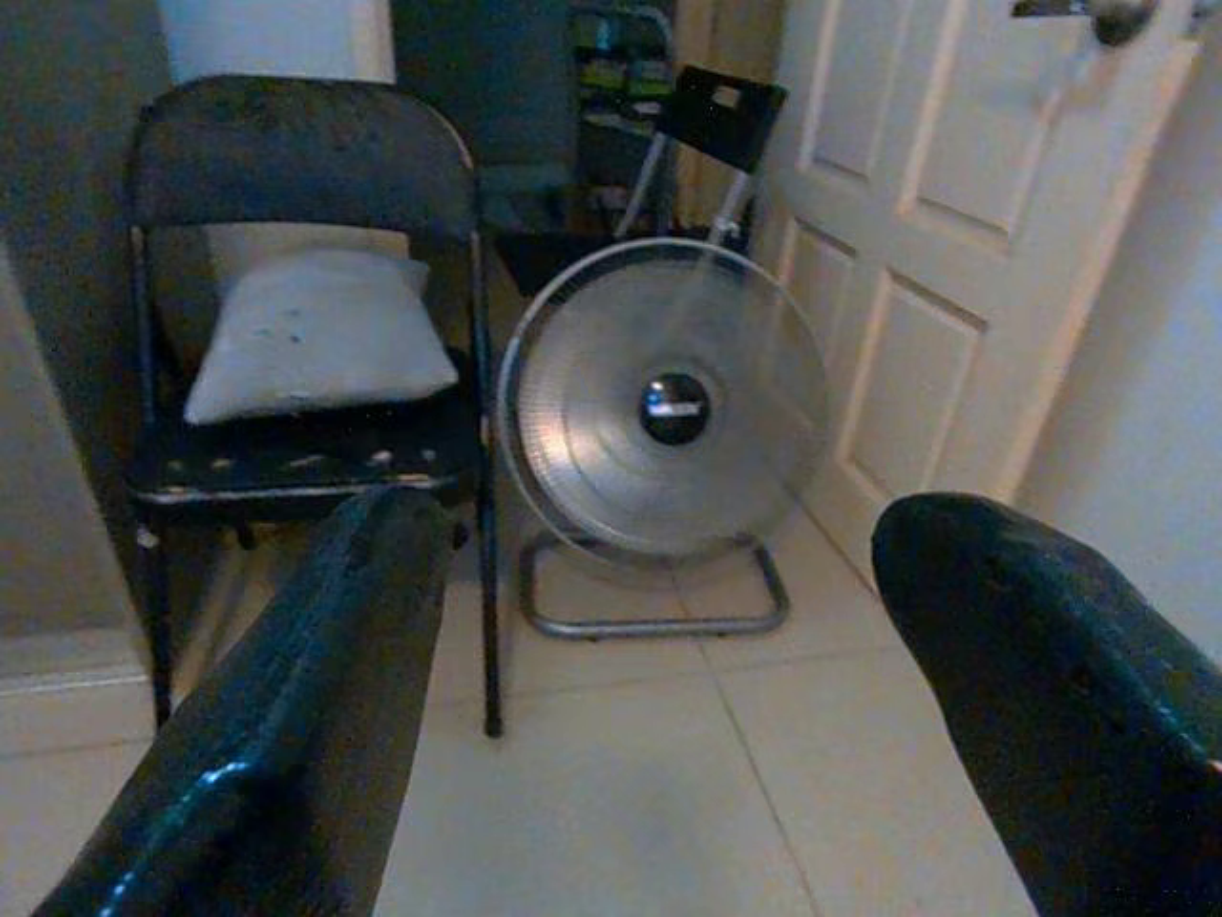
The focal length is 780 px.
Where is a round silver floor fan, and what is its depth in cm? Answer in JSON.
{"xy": [663, 400], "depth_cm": 95.9}
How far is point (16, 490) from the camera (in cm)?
82.9
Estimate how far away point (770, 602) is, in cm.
115.3
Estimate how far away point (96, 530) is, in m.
0.838
